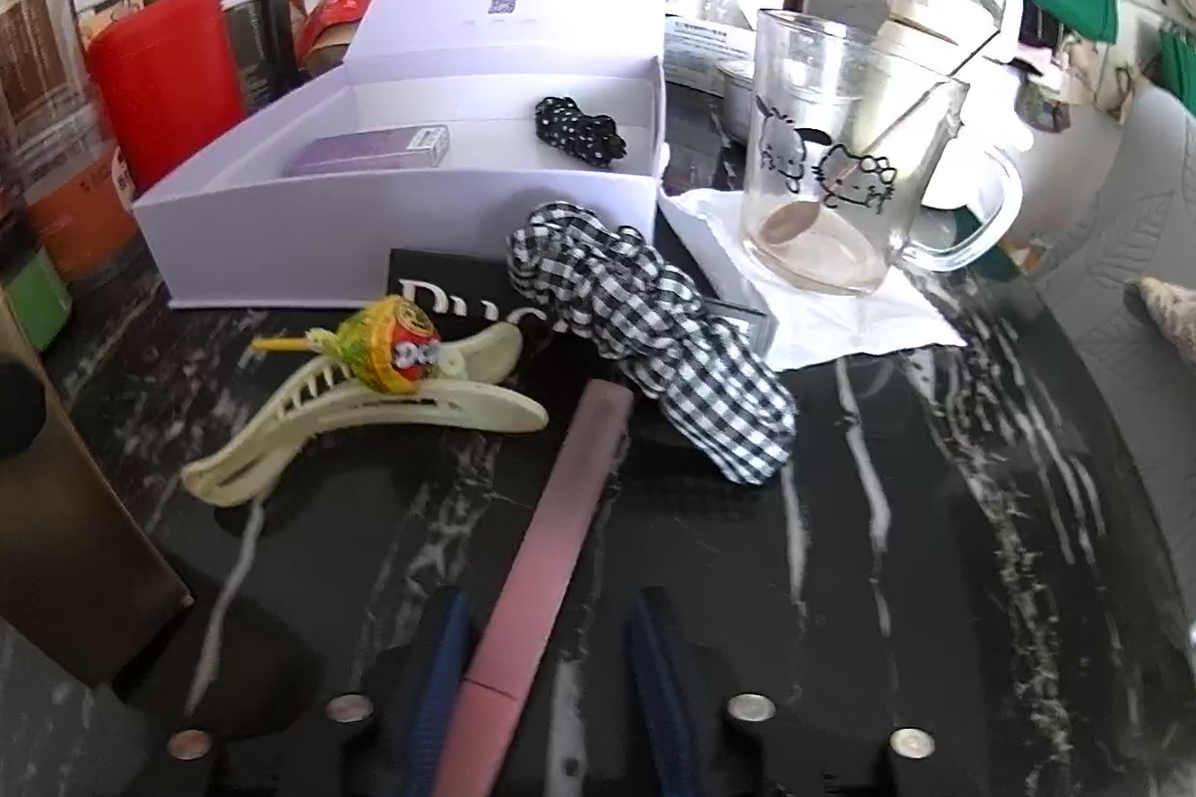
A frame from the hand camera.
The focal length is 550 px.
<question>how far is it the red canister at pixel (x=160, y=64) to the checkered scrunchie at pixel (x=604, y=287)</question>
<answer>12.9 inches</answer>
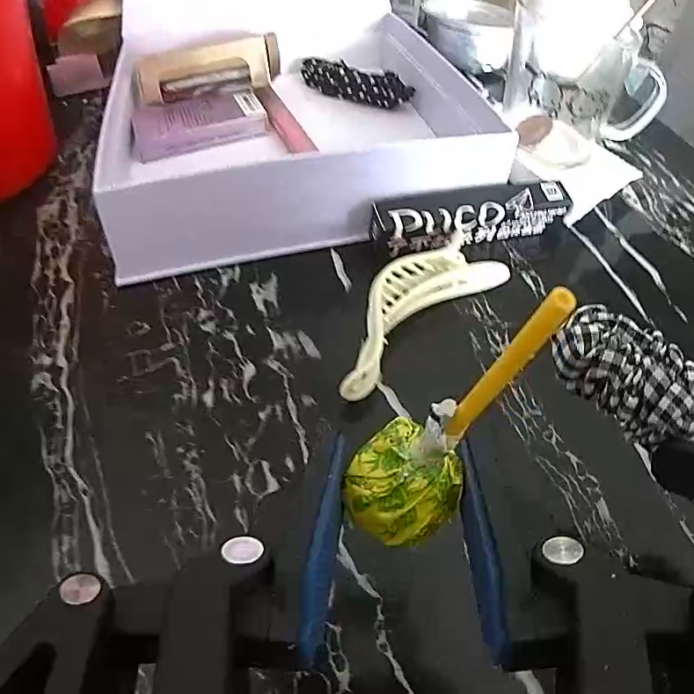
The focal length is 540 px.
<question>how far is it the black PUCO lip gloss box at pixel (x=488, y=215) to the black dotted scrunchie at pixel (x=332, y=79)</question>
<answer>7.4 inches</answer>
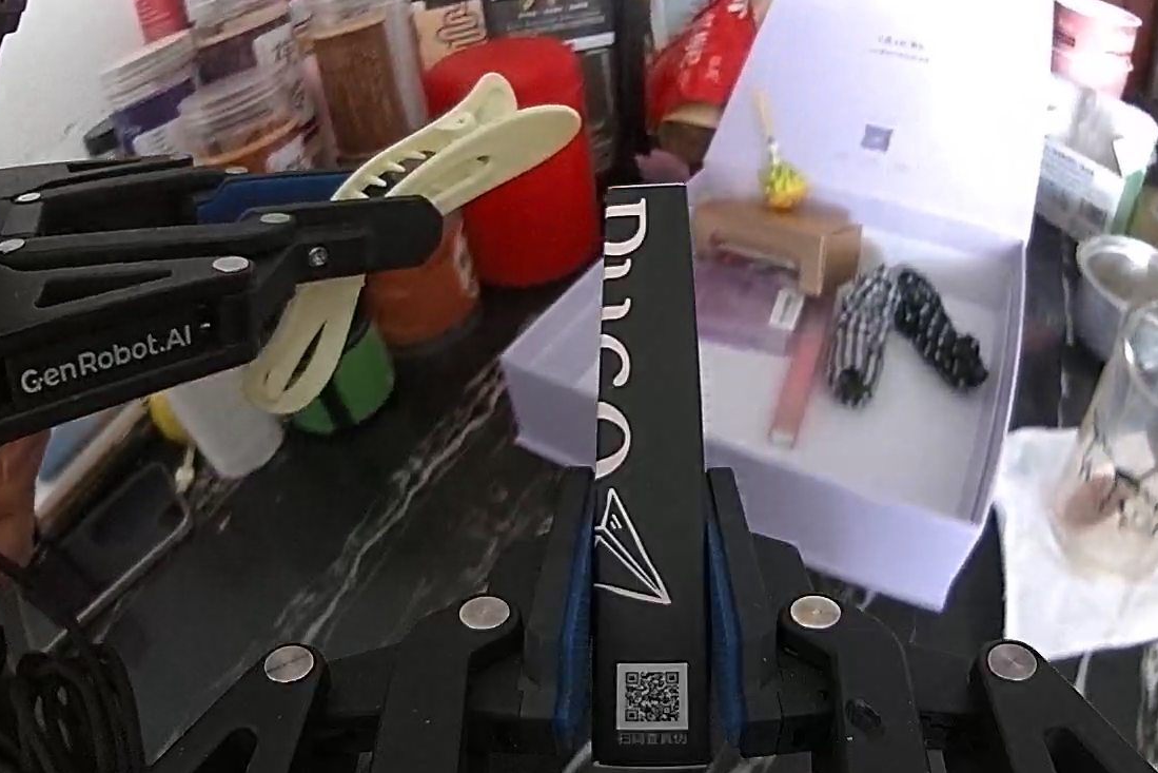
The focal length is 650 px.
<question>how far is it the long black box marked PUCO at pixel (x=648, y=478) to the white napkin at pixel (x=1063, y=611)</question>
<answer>9.3 inches</answer>
